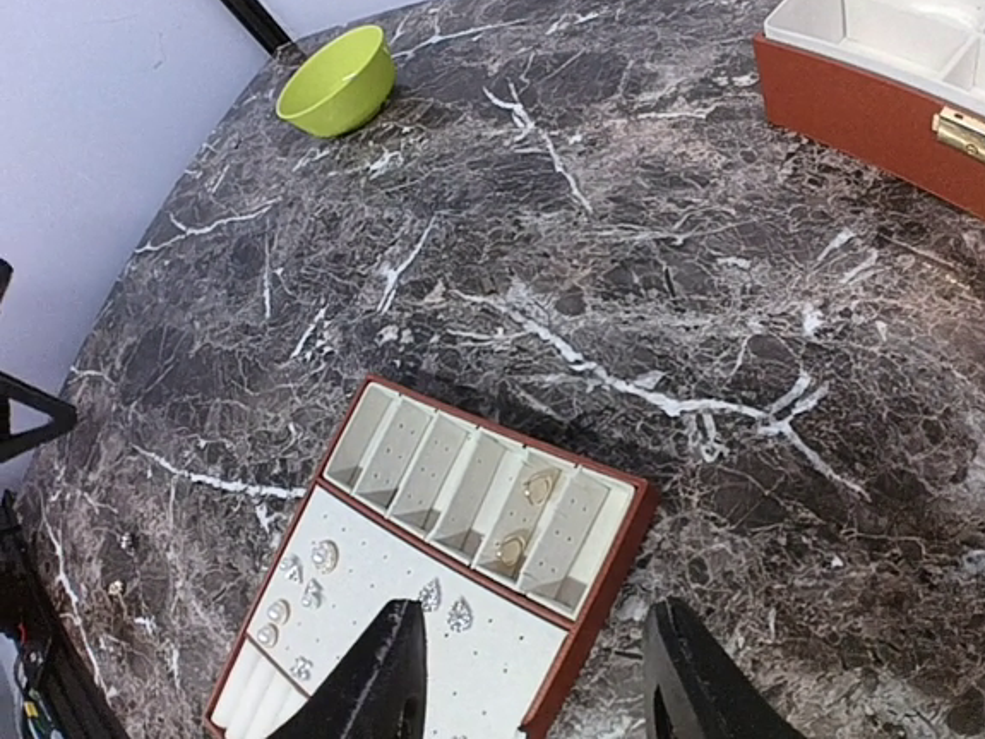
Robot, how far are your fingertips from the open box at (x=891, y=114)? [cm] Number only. 24.4
